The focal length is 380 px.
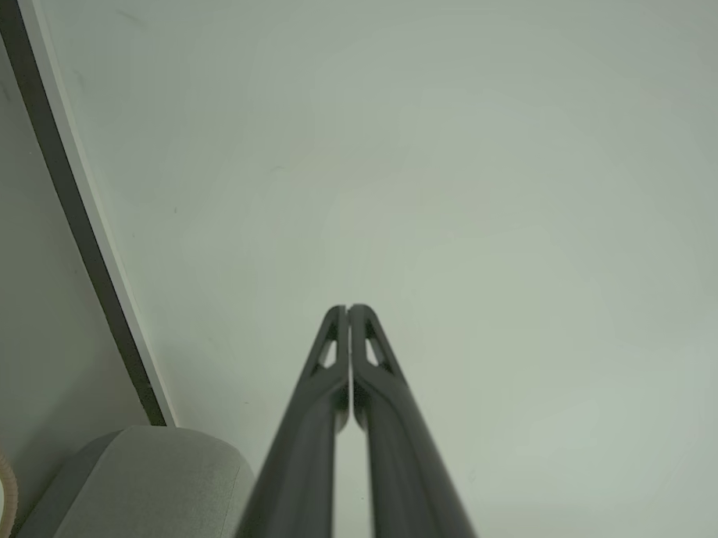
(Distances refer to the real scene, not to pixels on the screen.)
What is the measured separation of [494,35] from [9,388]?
0.864 m

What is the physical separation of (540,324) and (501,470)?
1.615 ft

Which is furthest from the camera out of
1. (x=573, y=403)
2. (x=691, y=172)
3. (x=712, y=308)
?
(x=573, y=403)

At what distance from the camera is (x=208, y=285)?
71.6 centimetres

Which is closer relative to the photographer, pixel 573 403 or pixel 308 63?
pixel 308 63

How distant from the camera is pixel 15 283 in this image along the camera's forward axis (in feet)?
1.773

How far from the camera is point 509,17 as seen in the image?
51.5cm

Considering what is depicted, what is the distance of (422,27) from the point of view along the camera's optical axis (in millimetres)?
519

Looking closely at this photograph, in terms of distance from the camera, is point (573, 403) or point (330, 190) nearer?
point (330, 190)

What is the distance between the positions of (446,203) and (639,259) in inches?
14.47

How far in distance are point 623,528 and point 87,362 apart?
154.7cm

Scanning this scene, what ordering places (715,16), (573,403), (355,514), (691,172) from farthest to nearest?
(355,514) > (573,403) > (691,172) > (715,16)

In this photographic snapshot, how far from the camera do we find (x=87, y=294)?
69.9 cm

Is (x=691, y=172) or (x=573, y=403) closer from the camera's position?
(x=691, y=172)

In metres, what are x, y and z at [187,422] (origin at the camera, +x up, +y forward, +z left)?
(-0.384, 0.914, 0.430)

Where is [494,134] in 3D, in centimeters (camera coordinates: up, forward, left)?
(20.2, 58.9, -20.4)

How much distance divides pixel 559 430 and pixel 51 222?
1.151 metres

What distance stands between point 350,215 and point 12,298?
1.765 ft

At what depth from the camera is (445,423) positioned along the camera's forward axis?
913 mm

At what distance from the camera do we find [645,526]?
3.723 feet

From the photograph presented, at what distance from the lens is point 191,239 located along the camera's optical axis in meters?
0.668

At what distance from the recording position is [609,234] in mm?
666

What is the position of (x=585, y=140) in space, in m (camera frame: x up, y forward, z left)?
(0.193, 0.591, -0.342)
